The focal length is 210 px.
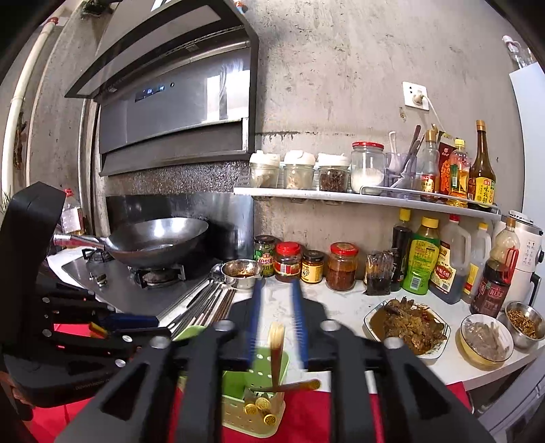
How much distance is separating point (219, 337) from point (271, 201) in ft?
2.038

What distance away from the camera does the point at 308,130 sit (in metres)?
0.578

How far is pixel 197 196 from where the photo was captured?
2.418 ft

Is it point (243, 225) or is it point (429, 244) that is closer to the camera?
point (429, 244)

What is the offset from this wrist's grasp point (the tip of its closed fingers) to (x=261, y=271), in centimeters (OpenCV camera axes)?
(-4.3, 7.9, 49.5)

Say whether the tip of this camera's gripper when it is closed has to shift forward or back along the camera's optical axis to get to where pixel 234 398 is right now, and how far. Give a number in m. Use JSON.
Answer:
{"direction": "forward", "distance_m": 0.033}

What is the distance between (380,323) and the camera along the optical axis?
0.401 metres

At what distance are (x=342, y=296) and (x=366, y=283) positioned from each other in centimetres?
9.8

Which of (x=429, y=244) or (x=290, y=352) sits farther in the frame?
(x=429, y=244)

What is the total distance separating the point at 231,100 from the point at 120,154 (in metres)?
0.648

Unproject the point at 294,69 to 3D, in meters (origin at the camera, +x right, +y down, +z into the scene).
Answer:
(0.061, -0.528, 0.523)

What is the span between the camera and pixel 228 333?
0.072m

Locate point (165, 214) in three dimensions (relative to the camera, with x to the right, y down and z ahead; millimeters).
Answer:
(-468, -79, 808)

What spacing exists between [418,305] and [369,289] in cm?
16.7

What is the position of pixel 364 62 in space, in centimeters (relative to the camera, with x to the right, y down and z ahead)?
(28.2, -53.9, 45.5)

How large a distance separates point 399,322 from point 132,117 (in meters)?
1.186

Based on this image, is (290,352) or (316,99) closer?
(290,352)

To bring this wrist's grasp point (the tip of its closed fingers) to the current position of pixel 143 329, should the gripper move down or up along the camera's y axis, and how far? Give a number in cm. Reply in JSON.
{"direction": "down", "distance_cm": 4.2}

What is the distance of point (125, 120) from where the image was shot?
676mm

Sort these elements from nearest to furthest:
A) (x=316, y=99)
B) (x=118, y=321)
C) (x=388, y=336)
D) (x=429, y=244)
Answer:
(x=118, y=321)
(x=388, y=336)
(x=429, y=244)
(x=316, y=99)

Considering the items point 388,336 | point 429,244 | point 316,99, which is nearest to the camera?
point 388,336

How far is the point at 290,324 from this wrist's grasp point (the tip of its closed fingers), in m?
0.382

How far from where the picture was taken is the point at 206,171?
702 millimetres

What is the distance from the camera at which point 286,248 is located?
25.22 inches

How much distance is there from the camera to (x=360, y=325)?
44.2 cm

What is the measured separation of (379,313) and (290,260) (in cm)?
30.6

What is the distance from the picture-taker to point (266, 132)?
611mm
